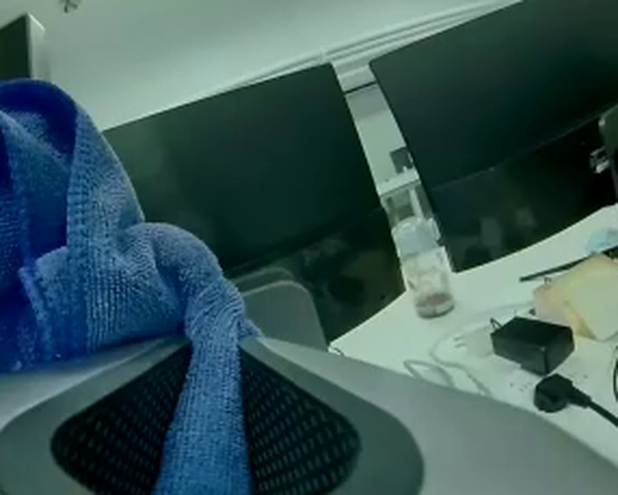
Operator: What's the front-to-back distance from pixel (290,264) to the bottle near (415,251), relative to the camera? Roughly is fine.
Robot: around 18 cm
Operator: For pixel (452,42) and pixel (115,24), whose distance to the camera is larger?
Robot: pixel (115,24)
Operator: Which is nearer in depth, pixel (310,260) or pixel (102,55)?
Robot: pixel (310,260)
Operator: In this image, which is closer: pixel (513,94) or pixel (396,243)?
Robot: pixel (513,94)
